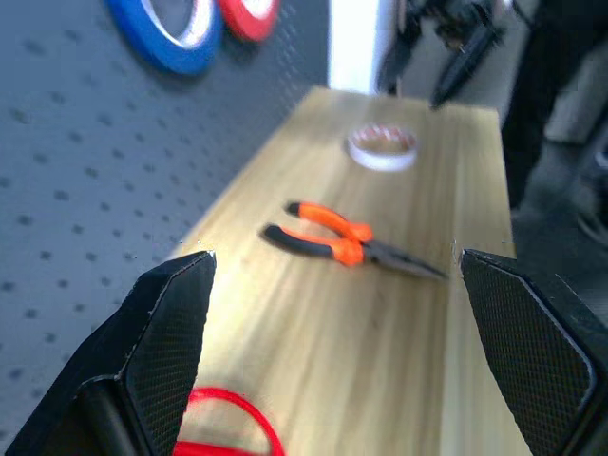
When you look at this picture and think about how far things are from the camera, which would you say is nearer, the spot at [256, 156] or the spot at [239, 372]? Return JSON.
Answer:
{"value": "spot at [239, 372]"}
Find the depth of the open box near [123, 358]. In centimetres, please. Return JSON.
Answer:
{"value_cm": null}
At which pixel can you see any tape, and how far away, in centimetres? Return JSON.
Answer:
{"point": [382, 148], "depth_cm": 47.1}
